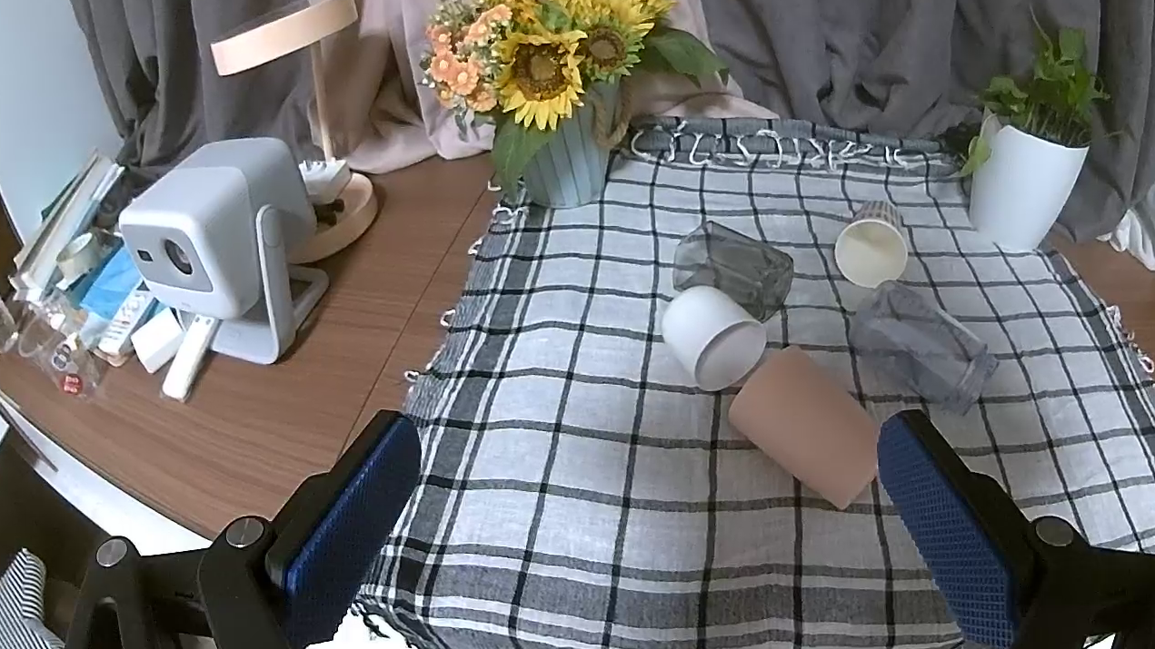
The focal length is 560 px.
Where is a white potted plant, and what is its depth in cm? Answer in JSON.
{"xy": [1030, 145], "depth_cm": 48.4}
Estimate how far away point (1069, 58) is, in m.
0.48
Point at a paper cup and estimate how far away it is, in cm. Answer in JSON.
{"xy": [712, 338], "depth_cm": 39.7}
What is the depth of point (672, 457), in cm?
38.2
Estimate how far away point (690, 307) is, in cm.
42.6
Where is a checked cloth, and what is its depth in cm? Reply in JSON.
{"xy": [592, 522], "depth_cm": 34.1}
